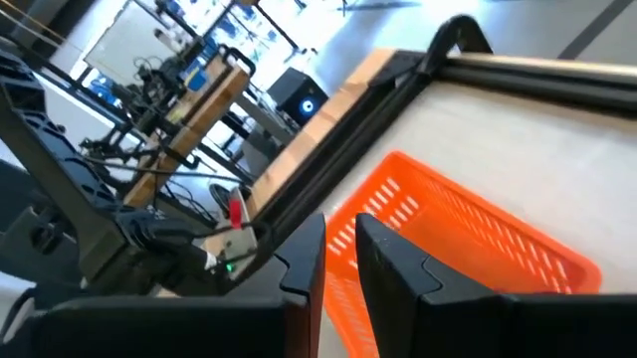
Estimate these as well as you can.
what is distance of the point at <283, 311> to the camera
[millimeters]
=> Depth: 34 millimeters.
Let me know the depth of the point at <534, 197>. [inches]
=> The camera is 8.6 inches from the point at <534, 197>.
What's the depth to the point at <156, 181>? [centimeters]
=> Close to 136.1 centimeters.
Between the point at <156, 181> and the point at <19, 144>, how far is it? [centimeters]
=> It's about 107.5 centimeters.
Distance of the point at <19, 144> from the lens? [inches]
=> That's 13.6 inches.
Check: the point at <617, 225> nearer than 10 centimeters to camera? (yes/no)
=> no
